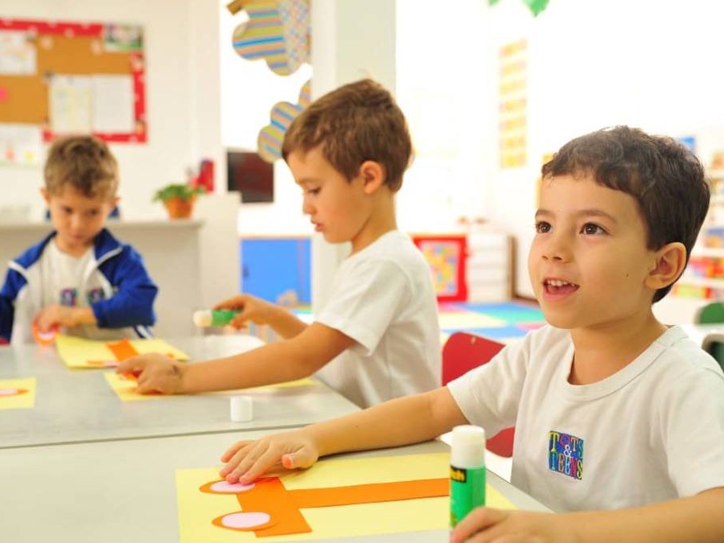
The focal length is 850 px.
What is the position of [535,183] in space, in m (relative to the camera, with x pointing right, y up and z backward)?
(1.46, 0.74, -7.09)

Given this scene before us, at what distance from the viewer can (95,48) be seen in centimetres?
588

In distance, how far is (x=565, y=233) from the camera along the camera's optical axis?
0.80 meters

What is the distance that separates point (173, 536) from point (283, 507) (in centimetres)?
11

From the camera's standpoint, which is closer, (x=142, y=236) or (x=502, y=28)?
(x=142, y=236)

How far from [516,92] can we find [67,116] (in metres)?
3.81

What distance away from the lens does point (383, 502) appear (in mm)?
765

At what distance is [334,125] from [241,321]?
39 centimetres

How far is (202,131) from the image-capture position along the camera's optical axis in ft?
19.3

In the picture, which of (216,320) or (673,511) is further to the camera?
(216,320)

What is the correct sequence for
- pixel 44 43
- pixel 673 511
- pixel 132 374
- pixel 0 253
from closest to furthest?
pixel 673 511 < pixel 132 374 < pixel 0 253 < pixel 44 43

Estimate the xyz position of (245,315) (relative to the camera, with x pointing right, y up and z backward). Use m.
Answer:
(-0.21, -0.08, -1.53)

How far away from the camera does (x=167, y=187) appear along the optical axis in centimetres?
367

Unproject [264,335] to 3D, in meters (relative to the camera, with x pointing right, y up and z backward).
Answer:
(-0.32, -0.21, -2.74)

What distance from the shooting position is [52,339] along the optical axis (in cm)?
183

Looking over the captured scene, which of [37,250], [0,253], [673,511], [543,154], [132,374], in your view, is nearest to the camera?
[673,511]

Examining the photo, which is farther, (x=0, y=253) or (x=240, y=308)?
(x=0, y=253)

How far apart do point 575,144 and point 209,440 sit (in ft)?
1.75

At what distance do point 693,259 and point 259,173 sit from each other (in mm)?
3406

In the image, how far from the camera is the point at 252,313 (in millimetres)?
1543

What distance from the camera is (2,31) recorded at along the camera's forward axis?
5.75 meters

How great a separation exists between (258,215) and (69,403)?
5953 mm

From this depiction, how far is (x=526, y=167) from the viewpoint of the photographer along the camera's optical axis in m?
7.31
